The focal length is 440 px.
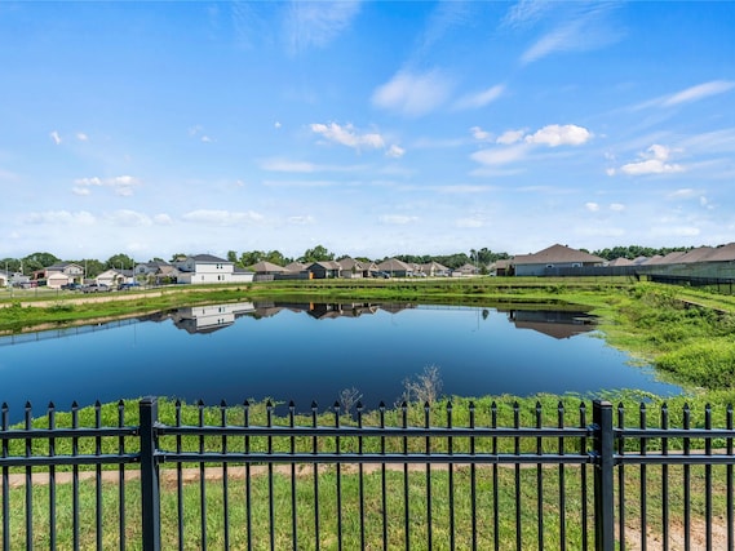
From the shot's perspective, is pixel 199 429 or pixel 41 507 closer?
pixel 199 429

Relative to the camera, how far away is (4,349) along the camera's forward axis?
20920 millimetres

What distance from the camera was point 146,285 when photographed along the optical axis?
63938 mm

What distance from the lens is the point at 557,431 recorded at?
2.87m

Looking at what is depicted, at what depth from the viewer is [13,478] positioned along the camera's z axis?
6.13 m

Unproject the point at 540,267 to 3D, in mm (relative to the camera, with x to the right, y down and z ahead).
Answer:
(26624, -1145, 69243)

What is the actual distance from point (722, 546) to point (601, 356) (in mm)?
14497

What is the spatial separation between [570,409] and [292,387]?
314 inches

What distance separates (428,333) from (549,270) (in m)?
47.7

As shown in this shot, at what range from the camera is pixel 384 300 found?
1807 inches

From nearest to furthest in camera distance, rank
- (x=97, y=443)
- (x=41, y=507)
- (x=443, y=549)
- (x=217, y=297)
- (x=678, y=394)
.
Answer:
(x=97, y=443)
(x=443, y=549)
(x=41, y=507)
(x=678, y=394)
(x=217, y=297)

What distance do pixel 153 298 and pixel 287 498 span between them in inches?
1680

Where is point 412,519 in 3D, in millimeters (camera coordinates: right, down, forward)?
(474, 2593, 4703)

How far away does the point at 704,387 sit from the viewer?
12150 mm

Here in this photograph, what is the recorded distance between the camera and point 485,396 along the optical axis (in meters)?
12.4

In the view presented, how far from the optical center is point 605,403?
2919 mm

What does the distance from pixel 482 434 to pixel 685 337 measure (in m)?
19.4

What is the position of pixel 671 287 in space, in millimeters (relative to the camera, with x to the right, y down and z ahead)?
(26226, 1036, 39267)

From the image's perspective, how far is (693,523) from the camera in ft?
15.3

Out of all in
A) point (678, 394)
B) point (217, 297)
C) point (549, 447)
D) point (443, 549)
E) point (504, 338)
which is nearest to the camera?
point (443, 549)

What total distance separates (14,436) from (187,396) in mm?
11277
